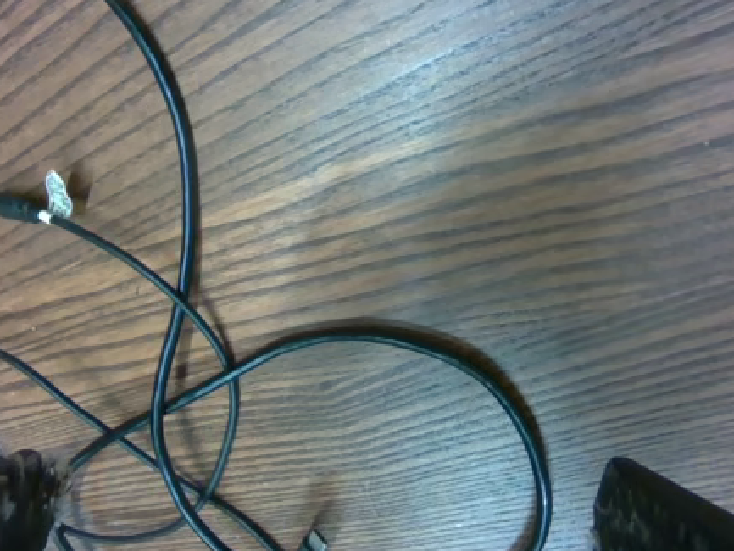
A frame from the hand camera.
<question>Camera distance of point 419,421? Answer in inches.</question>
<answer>7.9 in</answer>
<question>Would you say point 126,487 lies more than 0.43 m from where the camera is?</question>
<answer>No</answer>
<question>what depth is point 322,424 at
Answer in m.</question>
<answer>0.210 m</answer>
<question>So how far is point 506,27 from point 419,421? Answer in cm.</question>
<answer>13.2 cm</answer>
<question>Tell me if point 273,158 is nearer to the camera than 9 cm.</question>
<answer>No</answer>
